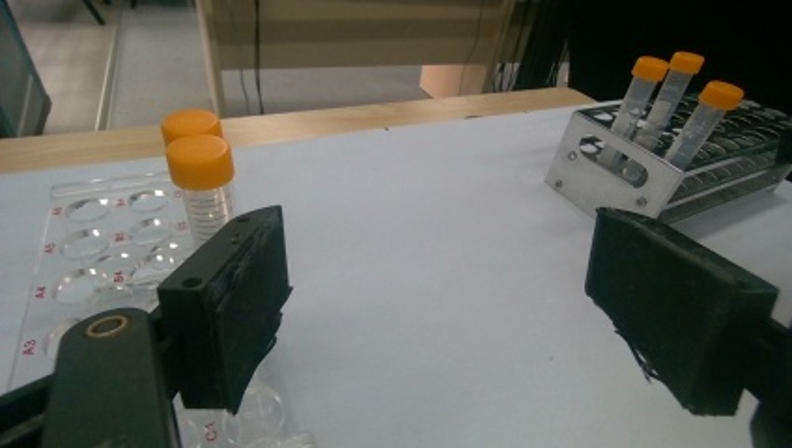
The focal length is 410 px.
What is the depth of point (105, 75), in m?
2.047
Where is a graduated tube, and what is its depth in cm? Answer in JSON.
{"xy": [718, 98], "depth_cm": 25.8}
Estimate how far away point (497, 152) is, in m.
0.425
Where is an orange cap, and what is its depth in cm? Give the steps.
Pixel: (197, 154)
Endpoints: (168, 168), (230, 157)
Apparent size = √((230 − 168)² + (168 − 157)²) = 63 px
True size ≈ 2.0 cm
Depth = focal length × true size / apparent size = 410 × 2.0 / 63 = 13.0 cm
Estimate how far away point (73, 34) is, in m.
2.441
